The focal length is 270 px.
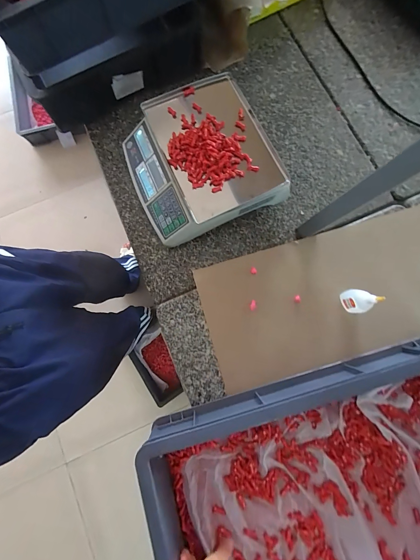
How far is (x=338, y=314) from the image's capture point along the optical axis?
0.584m

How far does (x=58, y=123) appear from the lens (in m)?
0.587

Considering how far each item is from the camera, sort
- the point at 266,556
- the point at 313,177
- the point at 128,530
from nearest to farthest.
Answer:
the point at 266,556, the point at 313,177, the point at 128,530

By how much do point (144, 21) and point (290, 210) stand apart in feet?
1.768

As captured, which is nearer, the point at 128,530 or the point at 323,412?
the point at 323,412

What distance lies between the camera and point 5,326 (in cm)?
35.2

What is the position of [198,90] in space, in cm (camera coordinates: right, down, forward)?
(-2.7, -40.9, 53.0)

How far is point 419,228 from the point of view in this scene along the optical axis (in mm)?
616

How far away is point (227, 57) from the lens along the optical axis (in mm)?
675

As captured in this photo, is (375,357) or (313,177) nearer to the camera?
(375,357)

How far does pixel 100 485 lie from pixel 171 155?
4.742 feet

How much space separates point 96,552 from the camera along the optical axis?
4.058 feet

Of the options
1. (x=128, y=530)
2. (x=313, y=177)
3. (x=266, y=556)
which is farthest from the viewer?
(x=128, y=530)

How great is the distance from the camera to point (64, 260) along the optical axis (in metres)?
0.626

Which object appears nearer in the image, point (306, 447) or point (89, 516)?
point (306, 447)

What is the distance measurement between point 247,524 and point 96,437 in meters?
1.029

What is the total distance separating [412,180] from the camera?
654 mm

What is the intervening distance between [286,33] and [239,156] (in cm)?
50.9

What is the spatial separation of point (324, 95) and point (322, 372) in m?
0.668

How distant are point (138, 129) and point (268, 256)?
0.404m

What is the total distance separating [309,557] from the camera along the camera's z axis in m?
0.506

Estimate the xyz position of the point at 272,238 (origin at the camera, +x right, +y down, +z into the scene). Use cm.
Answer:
(13.9, -10.0, 61.6)

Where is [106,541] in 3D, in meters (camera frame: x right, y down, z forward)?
(-0.451, 1.093, 1.240)
